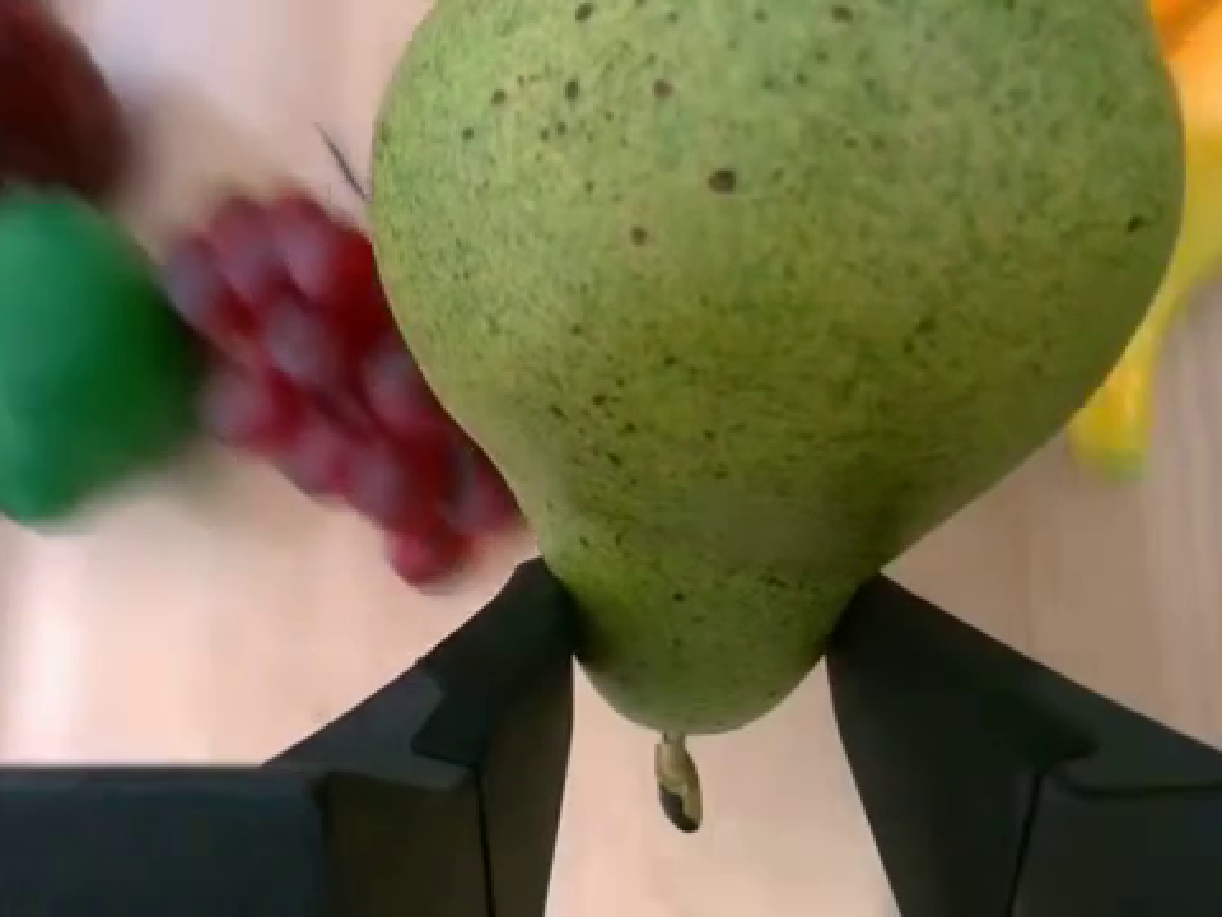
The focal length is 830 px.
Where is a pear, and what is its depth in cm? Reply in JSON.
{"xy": [777, 225], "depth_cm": 5.7}
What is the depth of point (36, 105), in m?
0.245
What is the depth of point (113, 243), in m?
0.226
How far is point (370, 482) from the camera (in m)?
0.169
